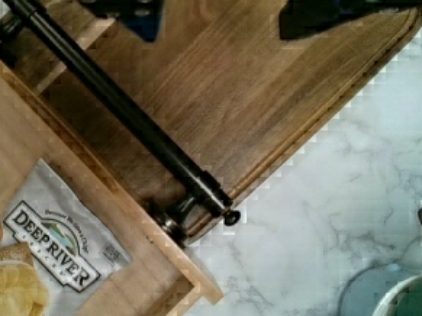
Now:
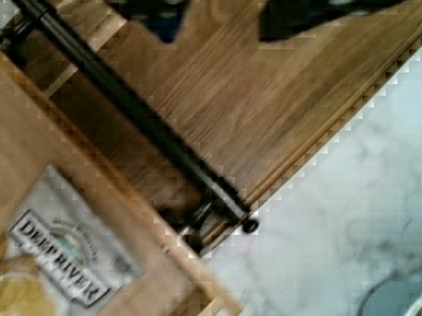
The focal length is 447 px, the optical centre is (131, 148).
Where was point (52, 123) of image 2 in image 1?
[43, 120]
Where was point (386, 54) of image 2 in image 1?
[369, 54]
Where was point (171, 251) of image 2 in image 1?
[156, 242]
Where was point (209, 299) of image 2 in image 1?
[192, 287]
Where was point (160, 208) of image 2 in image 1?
[149, 199]
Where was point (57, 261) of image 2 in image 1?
[49, 249]
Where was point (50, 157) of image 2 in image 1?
[41, 148]
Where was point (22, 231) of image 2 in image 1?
[16, 220]
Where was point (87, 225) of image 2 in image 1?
[78, 215]
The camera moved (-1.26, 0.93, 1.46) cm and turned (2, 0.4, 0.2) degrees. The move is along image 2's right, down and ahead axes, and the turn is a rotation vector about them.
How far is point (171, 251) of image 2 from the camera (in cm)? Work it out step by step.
Match in image 1: (156, 242)
Lens distortion: small
With the camera's turn undone = (156, 242) rotated by (-2, -0.4, -0.2) degrees = (153, 258)
Shift in x = 153 - 171 = -18 px
Pixels from centre = 153 - 131 = 22 px
Depth = (focal length * move right - pixels from centre * move ahead) / shift = (447 * (-1.26) - 22 * 1.46) / (-18) = (-563.22 - 32.12) / (-18) = -595.34 / (-18) = 33.1 cm
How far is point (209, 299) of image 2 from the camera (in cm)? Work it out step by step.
Match in image 1: (192, 287)
Lens distortion: small
With the camera's turn undone = (192, 287) rotated by (-2, -0.4, -0.2) degrees = (190, 304)
Shift in x = 190 - 209 = -19 px
Pixels from centre = 190 - 131 = 59 px
Depth = (focal length * move right - pixels from centre * move ahead) / shift = (447 * (-1.26) - 59 * 1.46) / (-19) = (-563.22 - 86.14) / (-19) = -649.36 / (-19) = 34.2 cm
